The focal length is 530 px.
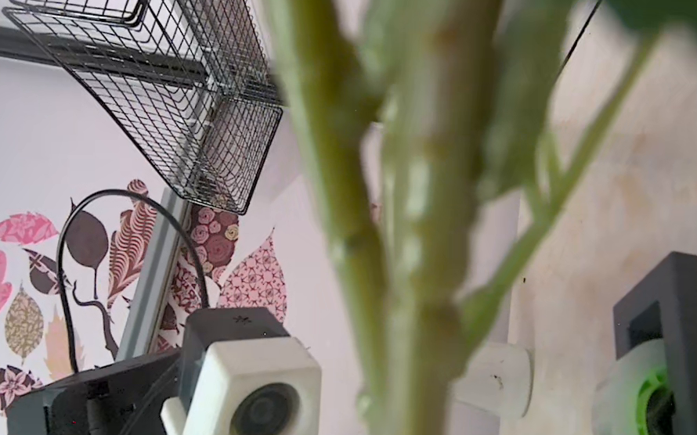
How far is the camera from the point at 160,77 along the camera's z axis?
2.424 ft

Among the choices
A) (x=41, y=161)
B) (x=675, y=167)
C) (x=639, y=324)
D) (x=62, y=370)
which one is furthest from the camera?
(x=41, y=161)

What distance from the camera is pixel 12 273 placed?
725 millimetres

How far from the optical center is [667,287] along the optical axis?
153 mm

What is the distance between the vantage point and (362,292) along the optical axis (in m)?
0.063

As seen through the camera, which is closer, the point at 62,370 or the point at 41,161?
the point at 62,370

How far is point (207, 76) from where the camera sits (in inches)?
28.35

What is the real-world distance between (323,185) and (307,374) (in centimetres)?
12.0

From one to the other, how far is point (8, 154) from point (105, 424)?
66.9 cm

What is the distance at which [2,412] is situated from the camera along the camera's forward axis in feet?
2.228

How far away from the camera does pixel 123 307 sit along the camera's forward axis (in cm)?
70.6

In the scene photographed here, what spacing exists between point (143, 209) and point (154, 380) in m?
0.540

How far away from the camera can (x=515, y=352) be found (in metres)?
0.501

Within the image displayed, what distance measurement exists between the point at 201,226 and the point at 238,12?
0.870 ft

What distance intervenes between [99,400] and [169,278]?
486 mm

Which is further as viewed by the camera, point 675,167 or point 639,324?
point 675,167

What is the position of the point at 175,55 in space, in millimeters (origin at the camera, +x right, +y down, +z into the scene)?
(-214, -193, 691)

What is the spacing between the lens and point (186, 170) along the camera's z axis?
0.716 meters

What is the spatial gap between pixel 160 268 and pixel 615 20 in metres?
0.700

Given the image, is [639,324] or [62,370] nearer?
[639,324]

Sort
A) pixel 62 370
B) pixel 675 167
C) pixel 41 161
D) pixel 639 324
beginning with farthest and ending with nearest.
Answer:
pixel 41 161 > pixel 62 370 > pixel 675 167 > pixel 639 324

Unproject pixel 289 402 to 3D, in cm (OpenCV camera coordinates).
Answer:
(-1.8, 5.4, 16.9)

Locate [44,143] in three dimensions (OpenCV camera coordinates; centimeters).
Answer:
(-41.3, -9.6, 77.2)
